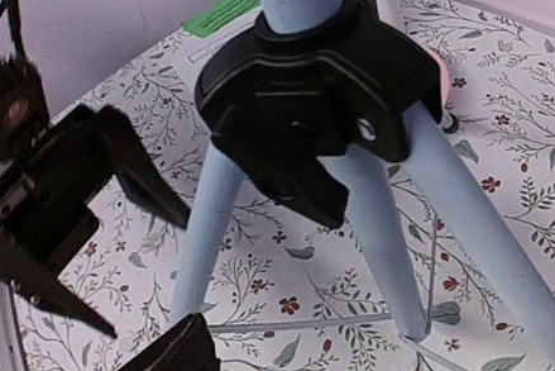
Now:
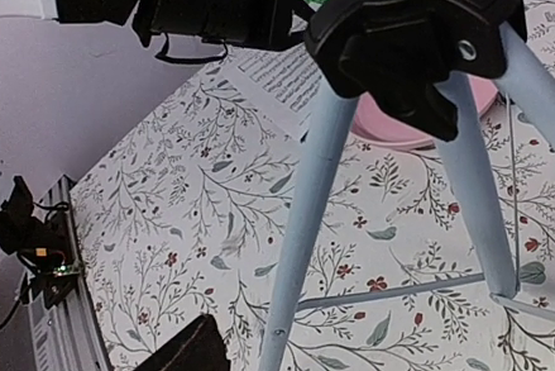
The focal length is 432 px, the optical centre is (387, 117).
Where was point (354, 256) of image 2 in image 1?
[270, 272]
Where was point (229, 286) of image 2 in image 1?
[144, 286]
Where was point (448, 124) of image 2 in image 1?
[331, 214]
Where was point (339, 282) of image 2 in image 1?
[252, 297]
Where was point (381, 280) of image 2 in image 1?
[293, 300]
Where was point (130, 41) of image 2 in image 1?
[79, 13]
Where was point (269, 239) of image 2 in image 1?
hidden
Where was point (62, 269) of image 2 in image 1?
out of view
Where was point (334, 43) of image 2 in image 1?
[220, 101]
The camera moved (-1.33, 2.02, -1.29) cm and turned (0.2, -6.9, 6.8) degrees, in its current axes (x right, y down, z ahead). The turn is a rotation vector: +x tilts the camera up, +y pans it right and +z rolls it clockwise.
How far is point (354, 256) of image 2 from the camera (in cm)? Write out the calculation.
Same point in image 1: (270, 272)
Lens distortion: too large to triangulate
Depth by eye: about 36.5 cm
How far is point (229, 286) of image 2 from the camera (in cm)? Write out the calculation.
Same point in image 1: (144, 286)
Lens distortion: too large to triangulate
Depth by eye: about 38.2 cm
